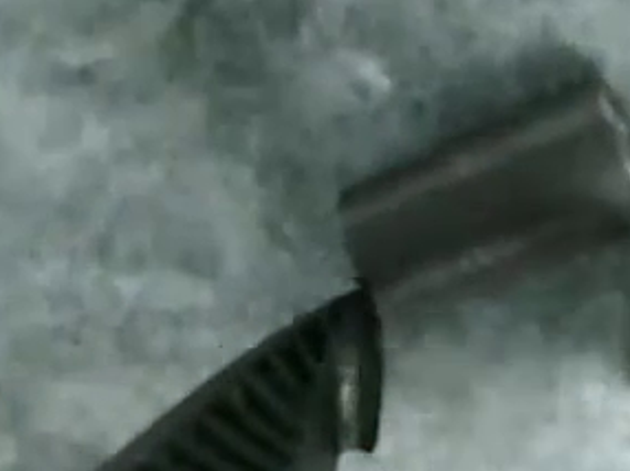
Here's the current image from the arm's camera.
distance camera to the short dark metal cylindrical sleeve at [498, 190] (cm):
10.5
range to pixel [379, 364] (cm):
12.3
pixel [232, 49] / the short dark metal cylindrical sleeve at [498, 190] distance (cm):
3.8
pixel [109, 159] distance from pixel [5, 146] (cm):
1.4
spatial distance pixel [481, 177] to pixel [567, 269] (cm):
1.8
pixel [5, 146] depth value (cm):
13.4
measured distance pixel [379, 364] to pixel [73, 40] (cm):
5.5
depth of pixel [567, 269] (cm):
11.6
